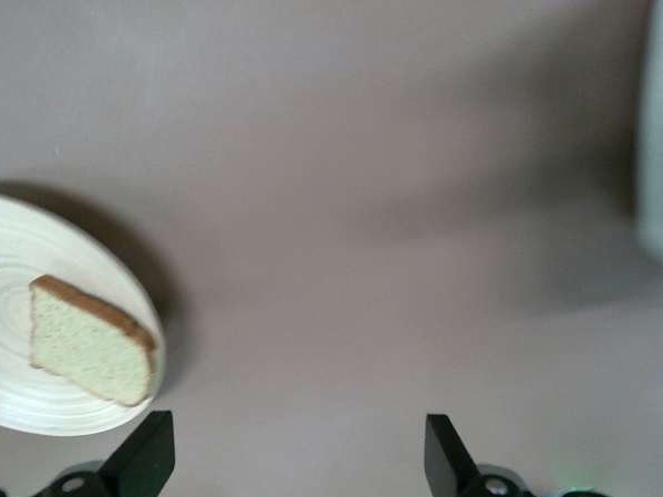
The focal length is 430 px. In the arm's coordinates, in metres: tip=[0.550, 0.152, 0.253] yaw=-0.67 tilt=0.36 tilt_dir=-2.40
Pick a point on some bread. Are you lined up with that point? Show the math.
Bread: pixel (86, 342)
Spot straight below the gripper: (333, 205)
Error right in the image ~ -0.256 m
Error up in the image ~ -0.141 m
Image right, in the arm's axes = (cos(yaw), sin(yaw)) = (cos(-0.67), sin(-0.67)) = (0.784, -0.621)
Image up, in the arm's axes = (-sin(yaw), cos(yaw)) = (0.621, 0.784)
Move = error right * image right + error up * image up = -0.256 * (0.784, -0.621) + (-0.141) * (0.621, 0.784) = (-0.288, 0.048) m
Target = tip + move = (0.550, 0.152) + (-0.288, 0.048) = (0.262, 0.200) m
Distance to move = sqrt((-0.288)**2 + 0.048**2) = 0.292 m
Lined up (within 0.02 m)? 0.292 >= 0.02, so no
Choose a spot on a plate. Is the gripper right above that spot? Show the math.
Plate: pixel (24, 242)
Spot straight below the gripper: (333, 205)
Error right in the image ~ -0.292 m
Error up in the image ~ -0.032 m
Image right, in the arm's axes = (cos(yaw), sin(yaw)) = (cos(-0.67), sin(-0.67)) = (0.784, -0.621)
Image up, in the arm's axes = (-sin(yaw), cos(yaw)) = (0.621, 0.784)
Move = error right * image right + error up * image up = -0.292 * (0.784, -0.621) + (-0.032) * (0.621, 0.784) = (-0.249, 0.156) m
Target = tip + move = (0.550, 0.152) + (-0.249, 0.156) = (0.301, 0.308) m
Distance to move = sqrt((-0.249)**2 + 0.156**2) = 0.294 m
Lined up (within 0.02 m)? 0.294 >= 0.02, so no
